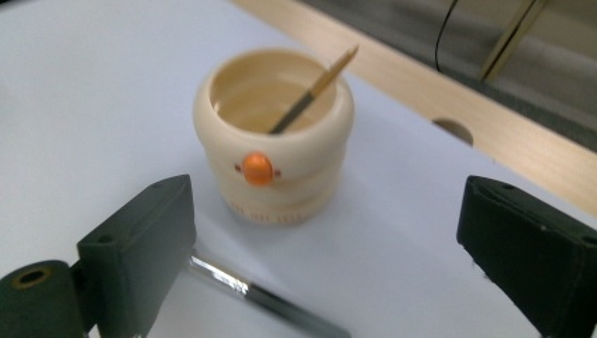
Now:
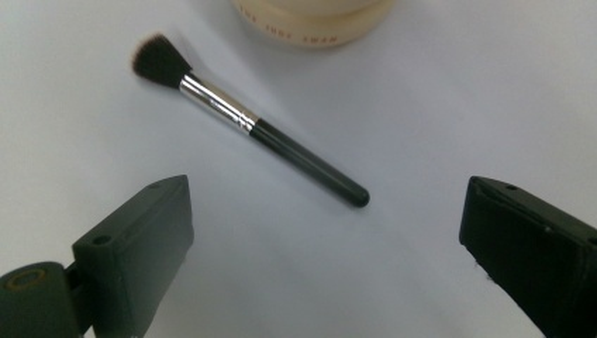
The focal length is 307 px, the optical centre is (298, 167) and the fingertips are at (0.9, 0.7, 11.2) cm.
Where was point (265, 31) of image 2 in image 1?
[251, 219]
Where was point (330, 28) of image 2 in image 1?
[295, 209]
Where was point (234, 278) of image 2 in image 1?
out of view
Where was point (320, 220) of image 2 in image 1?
out of view
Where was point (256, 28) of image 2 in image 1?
[245, 218]
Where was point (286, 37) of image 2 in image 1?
[265, 219]
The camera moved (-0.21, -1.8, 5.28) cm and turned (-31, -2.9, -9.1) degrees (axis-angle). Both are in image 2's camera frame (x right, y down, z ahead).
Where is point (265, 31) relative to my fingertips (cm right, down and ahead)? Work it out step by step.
In image 1: (251, 219)
Lens distortion: small
With the camera's turn undone = (251, 219) rotated by (31, 2.9, 9.1) degrees = (271, 40)
Parallax in y = 40 - 31 = 9 px, too small to triangulate
Estimated depth: about 16.2 cm
Right of the camera = (x - centre x) * depth / focal length = (265 - 298) * 16.2 / 307 = -1.7 cm
Down from the camera = (y - centre y) * depth / focal length = (31 - 167) * 16.2 / 307 = -7.2 cm
Offset = (right, down, depth) - fingertips = (-1.7, -7.2, 16.2) - (0.9, 0.7, 11.2) = (-2.6, -7.9, 5.0) cm
If I closed now, would that point be between the fingertips? no
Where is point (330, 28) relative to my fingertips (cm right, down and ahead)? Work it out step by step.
In image 1: (295, 209)
Lens distortion: small
With the camera's turn undone = (295, 209) rotated by (31, 2.9, 9.1) degrees = (318, 36)
Parallax in x = 318 - 330 = -12 px
Pixels from centre = 318 - 298 = 20 px
Depth = (focal length * move right - pixels from centre * move ahead) / parallax = (307 * (-0.21) - 20 * 5.28) / (-12) = (-64.47 - 105.6) / (-12) = -170.07 / (-12) = 14.2 cm
Right of the camera = (x - centre x) * depth / focal length = (330 - 298) * 14.2 / 307 = 1.5 cm
Down from the camera = (y - centre y) * depth / focal length = (28 - 167) * 14.2 / 307 = -6.4 cm
Offset = (right, down, depth) - fingertips = (1.5, -6.4, 14.2) - (0.9, 0.7, 11.2) = (0.6, -7.1, 3.0) cm
If I closed now, would that point be between the fingertips? no
